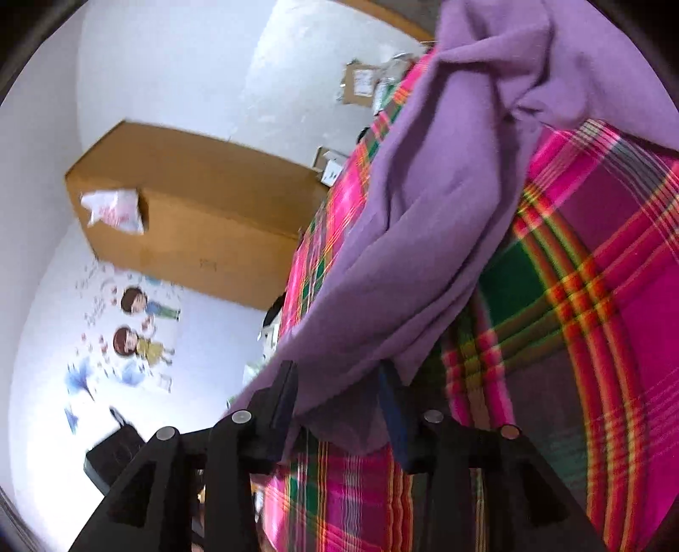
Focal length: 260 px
distant one of the spot at column 210, row 363, the spot at column 197, row 254: the spot at column 210, row 363
the spot at column 220, row 172 camera distance: 42 in
lens-to-spot at column 409, row 308 distance: 5 in
nearer item, the spot at column 227, row 128 vs the spot at column 427, row 123: the spot at column 427, row 123
the spot at column 324, row 508 distance from viewpoint: 8 in
dist the spot at column 227, row 128 to the spot at column 409, row 308: 60 in
